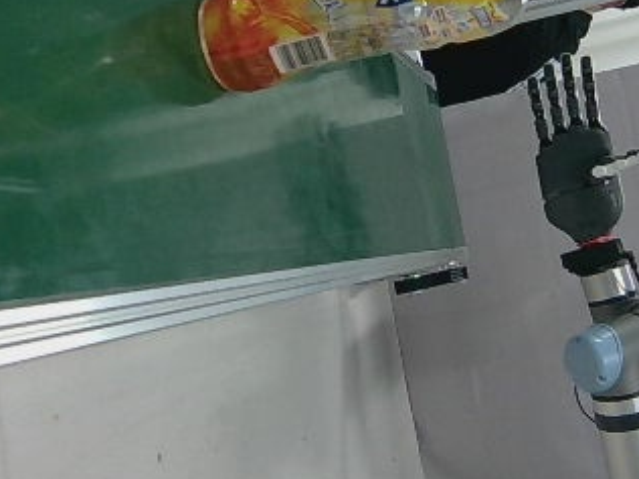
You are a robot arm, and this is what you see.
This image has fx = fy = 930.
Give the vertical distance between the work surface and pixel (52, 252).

0.0 cm

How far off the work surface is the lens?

19.3 cm

